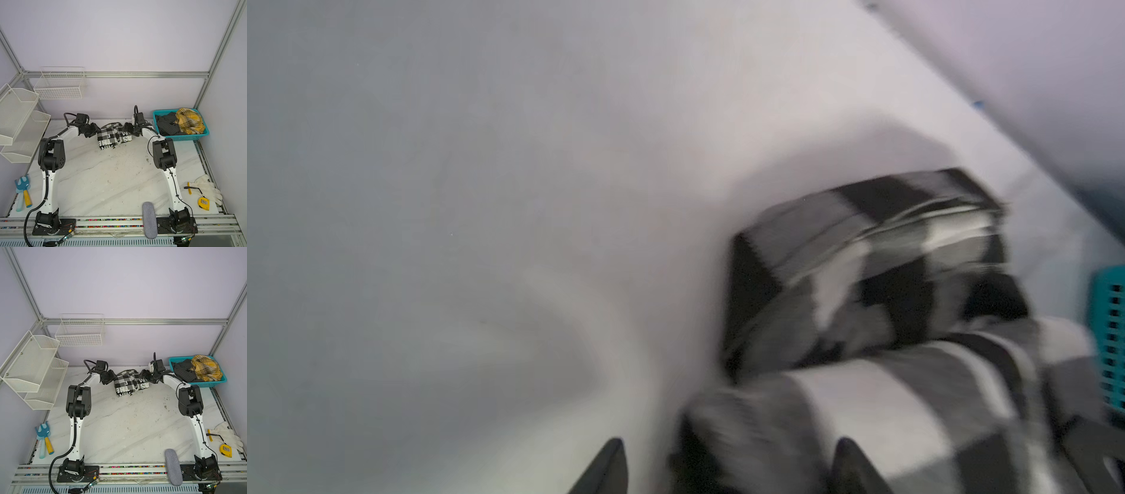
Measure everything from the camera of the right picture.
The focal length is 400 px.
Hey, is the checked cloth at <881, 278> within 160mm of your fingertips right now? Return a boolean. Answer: True
